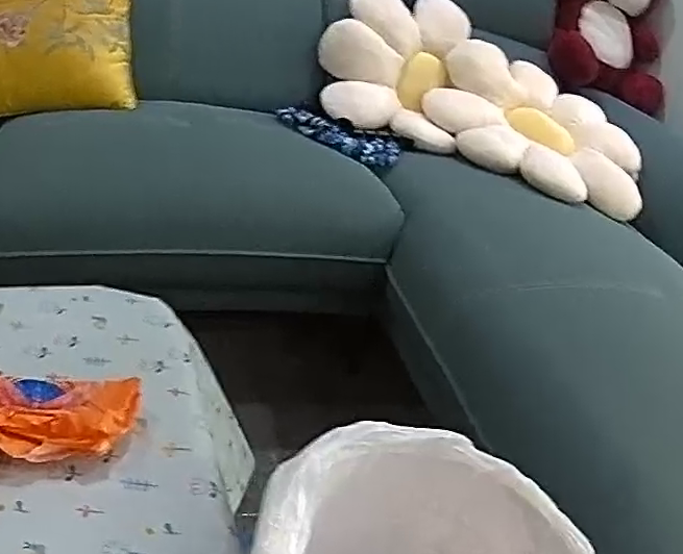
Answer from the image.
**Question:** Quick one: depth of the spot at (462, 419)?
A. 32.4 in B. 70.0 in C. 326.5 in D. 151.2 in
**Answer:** A

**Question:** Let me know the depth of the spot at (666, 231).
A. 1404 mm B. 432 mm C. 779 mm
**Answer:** A

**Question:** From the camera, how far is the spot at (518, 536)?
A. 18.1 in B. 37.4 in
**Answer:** A

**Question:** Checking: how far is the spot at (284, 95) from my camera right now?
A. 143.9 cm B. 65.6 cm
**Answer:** A

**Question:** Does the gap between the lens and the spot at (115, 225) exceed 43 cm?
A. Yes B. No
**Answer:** A

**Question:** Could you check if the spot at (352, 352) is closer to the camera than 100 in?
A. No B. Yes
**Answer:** B

